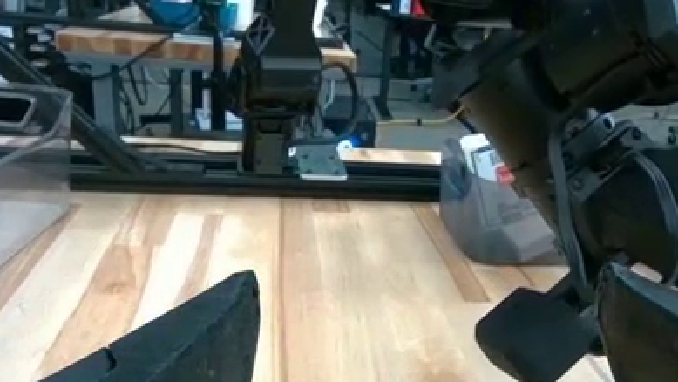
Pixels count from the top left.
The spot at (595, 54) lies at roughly 21.4 cm from the camera.
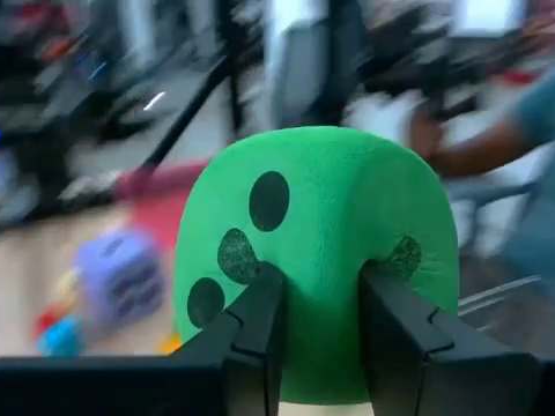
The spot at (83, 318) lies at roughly 43.0 cm from the camera.
